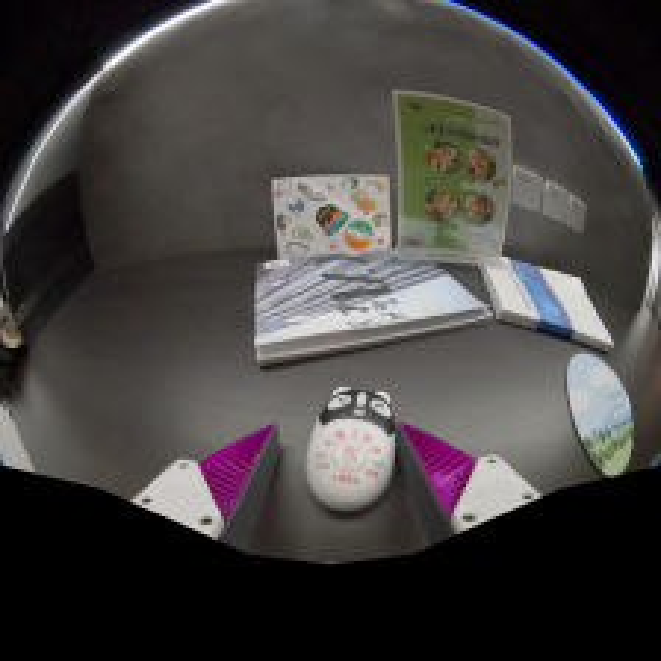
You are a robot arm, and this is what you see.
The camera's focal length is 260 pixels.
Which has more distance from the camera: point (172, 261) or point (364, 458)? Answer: point (172, 261)
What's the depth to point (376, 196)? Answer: 0.43m
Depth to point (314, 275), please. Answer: 0.38m
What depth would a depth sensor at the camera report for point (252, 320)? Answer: 0.33m
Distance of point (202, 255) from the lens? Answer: 0.52m
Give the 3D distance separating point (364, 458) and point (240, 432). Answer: 0.12m
